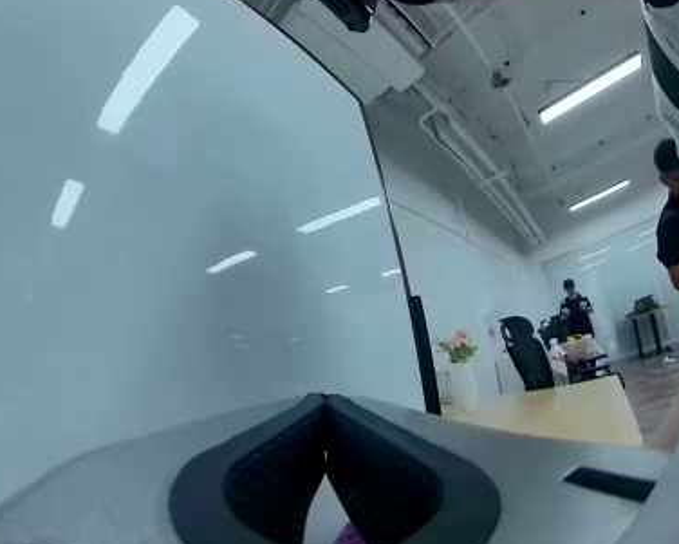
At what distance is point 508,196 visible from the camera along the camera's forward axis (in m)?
3.318

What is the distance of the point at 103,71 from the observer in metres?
0.170

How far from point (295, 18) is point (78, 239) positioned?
1.819 m

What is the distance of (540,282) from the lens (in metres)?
4.302

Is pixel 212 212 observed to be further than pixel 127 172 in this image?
Yes

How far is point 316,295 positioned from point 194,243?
154mm

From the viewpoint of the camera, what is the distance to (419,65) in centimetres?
161.2

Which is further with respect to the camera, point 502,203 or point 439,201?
point 502,203

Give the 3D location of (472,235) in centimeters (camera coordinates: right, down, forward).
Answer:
(154.6, -41.1, 303.4)

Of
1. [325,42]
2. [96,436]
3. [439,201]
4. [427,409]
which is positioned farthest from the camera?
[439,201]

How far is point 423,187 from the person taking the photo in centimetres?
251.2

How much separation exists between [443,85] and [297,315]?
2821mm

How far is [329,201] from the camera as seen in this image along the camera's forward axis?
407 mm

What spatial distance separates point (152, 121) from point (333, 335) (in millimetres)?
301

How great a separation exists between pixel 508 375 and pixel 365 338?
9.465 ft

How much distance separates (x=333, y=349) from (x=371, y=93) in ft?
6.747

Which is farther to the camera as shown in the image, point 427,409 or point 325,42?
point 325,42

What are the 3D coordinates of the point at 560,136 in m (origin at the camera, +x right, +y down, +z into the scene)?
(3.318, -1.961, 3.240)

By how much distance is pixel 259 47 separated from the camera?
1.283ft

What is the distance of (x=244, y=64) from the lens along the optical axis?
1.129 ft

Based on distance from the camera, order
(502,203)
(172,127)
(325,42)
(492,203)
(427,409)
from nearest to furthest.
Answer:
(172,127) < (427,409) < (325,42) < (502,203) < (492,203)

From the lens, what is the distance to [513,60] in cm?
221.3

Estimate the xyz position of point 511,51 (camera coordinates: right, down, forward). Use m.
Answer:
(1.826, -2.236, 2.115)
